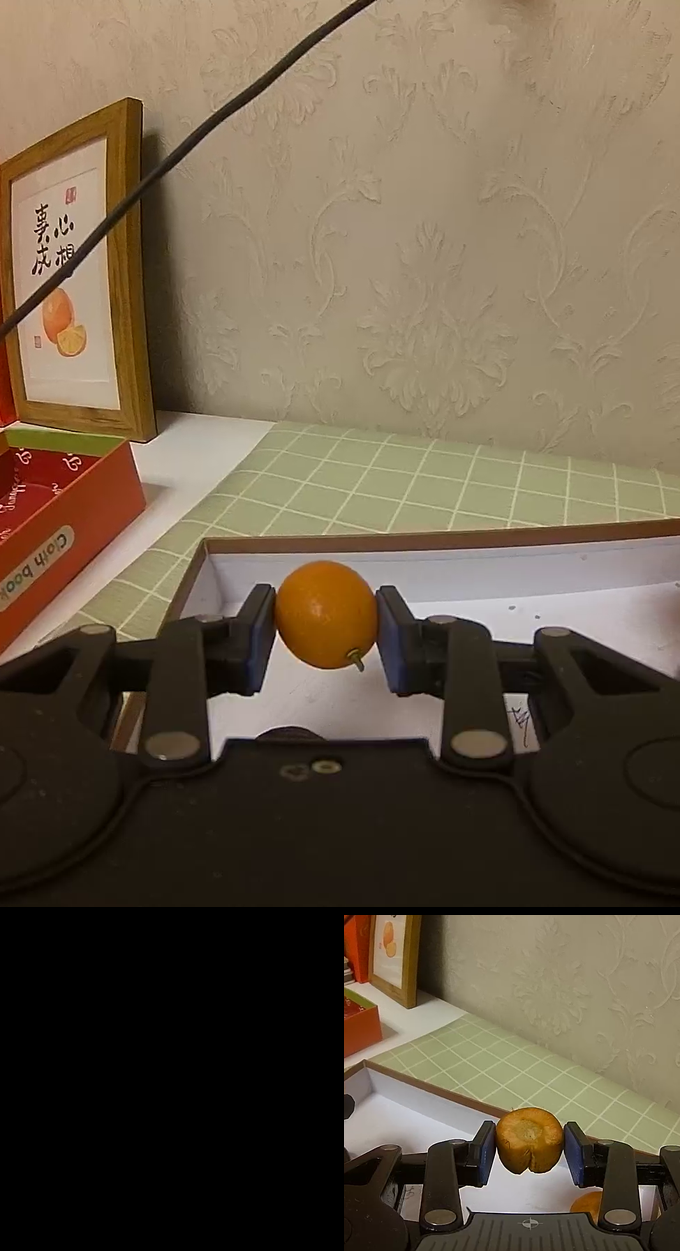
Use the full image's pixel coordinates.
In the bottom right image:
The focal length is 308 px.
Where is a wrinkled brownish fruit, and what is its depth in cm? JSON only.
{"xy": [529, 1139], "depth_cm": 13.3}
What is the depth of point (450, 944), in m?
0.55
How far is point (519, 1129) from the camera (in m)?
0.14
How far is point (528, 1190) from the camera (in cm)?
24.5
